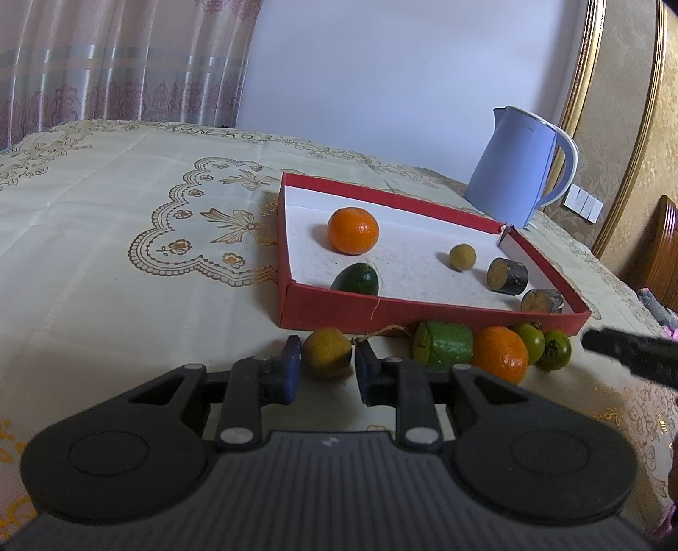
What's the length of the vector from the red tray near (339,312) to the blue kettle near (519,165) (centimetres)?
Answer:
52.8 centimetres
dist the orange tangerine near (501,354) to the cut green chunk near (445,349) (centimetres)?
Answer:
3.9 centimetres
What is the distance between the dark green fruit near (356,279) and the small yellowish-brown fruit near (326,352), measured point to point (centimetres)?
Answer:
5.6 centimetres
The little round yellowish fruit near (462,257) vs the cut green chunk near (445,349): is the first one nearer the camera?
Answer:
no
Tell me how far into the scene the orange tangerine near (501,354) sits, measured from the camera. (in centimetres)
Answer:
16.5 centimetres
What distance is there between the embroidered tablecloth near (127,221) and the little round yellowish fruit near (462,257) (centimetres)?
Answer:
31.1 centimetres
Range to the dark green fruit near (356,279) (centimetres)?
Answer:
18.2 centimetres
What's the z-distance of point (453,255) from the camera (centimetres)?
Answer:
30.0 centimetres
